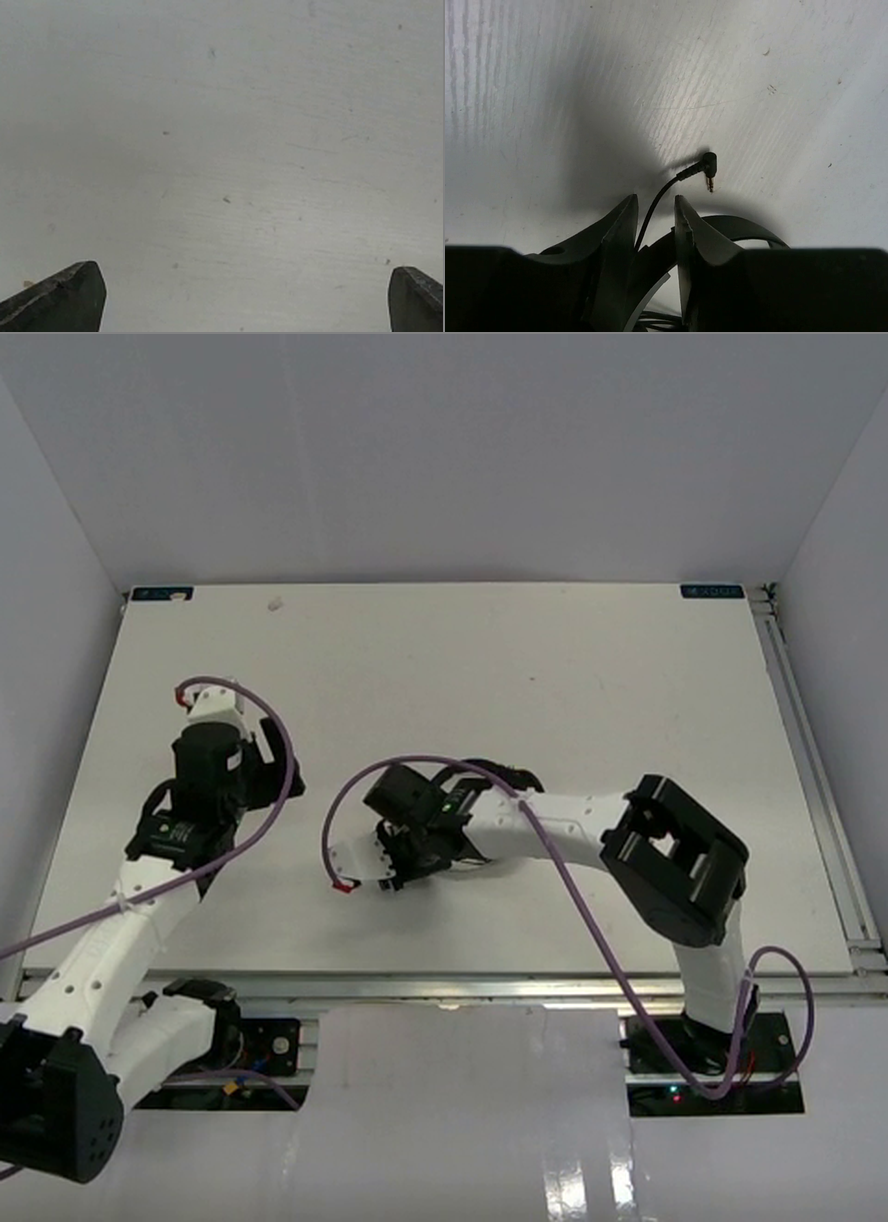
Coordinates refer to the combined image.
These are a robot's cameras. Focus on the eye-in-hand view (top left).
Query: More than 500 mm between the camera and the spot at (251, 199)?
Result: no
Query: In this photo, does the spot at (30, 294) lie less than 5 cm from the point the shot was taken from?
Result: no
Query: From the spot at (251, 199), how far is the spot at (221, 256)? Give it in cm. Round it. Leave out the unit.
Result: 3
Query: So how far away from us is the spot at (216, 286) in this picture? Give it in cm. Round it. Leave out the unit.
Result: 28
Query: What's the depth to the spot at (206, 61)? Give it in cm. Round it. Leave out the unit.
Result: 31
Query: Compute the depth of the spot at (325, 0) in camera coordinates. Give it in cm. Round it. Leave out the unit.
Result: 33
